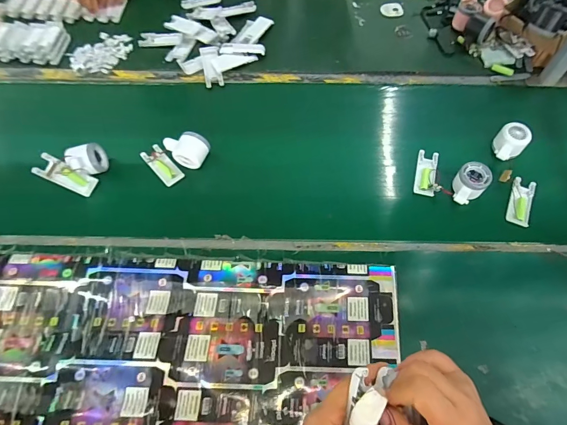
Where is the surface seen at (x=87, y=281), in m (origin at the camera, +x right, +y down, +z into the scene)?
(-0.334, 0.118, 0.630)

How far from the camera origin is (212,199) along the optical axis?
907 mm

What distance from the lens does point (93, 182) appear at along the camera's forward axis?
0.73 m

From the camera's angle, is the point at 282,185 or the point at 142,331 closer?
the point at 142,331

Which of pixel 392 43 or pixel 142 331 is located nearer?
pixel 142 331

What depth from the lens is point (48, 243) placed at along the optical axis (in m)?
0.68

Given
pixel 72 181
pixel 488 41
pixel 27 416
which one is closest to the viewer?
pixel 27 416

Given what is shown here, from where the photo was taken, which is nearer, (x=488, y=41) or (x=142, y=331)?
(x=142, y=331)

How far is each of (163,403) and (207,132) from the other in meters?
0.60

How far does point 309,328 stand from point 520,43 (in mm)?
858

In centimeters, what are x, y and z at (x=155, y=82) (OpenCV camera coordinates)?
(-30.5, -31.4, 86.5)

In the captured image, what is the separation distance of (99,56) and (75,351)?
0.70 meters

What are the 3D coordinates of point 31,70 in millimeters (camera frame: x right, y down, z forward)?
(-612, -350, 913)

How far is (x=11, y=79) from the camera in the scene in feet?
3.02

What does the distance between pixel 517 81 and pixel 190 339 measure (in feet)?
2.97

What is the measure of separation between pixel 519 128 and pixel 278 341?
2.091 ft

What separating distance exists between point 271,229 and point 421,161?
0.42 meters

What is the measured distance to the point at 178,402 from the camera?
0.53 m

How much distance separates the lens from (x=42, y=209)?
1.01 metres

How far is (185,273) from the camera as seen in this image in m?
0.62

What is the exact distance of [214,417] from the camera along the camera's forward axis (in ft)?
1.70

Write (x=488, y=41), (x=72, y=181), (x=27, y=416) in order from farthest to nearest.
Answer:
(x=488, y=41) > (x=72, y=181) > (x=27, y=416)

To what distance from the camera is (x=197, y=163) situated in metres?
0.71
